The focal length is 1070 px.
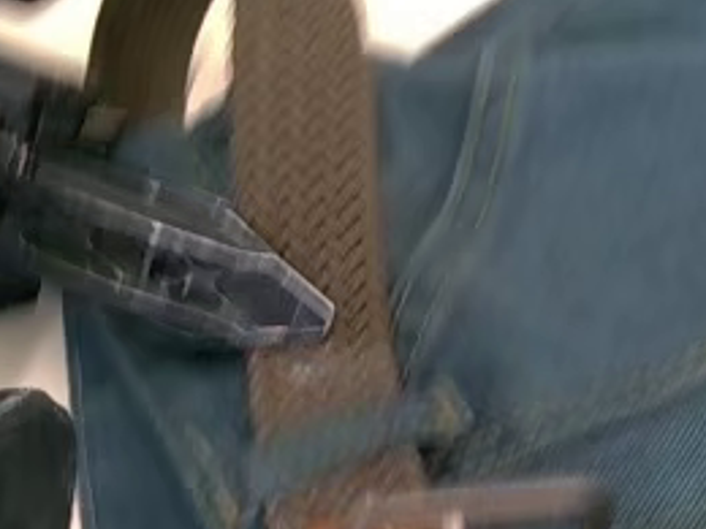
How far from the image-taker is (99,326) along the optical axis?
0.239 m

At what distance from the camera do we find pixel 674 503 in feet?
0.607

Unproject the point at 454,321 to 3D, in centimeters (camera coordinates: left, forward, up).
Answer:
(-2.1, 22.7, -1.2)

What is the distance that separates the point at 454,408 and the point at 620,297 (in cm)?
5.1

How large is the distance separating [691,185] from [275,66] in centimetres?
10.1

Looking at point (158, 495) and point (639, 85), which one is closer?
point (158, 495)

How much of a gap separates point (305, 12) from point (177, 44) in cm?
5.5

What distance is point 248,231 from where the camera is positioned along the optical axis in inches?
8.58

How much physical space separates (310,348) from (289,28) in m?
0.074

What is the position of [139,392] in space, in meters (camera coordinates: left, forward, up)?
(0.045, 0.228, -0.027)

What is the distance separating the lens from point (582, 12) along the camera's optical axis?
0.310 m

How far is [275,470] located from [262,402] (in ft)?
0.050

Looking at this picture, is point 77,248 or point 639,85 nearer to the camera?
point 77,248

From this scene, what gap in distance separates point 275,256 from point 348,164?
1.15 inches

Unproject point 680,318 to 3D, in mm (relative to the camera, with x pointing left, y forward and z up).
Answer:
(-68, 224, -11)

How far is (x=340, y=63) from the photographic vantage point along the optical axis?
9.42 inches

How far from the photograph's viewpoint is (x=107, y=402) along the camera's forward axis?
0.756 ft

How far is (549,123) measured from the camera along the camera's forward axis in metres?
0.274

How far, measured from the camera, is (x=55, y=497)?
0.305 ft

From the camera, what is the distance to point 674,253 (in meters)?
0.238
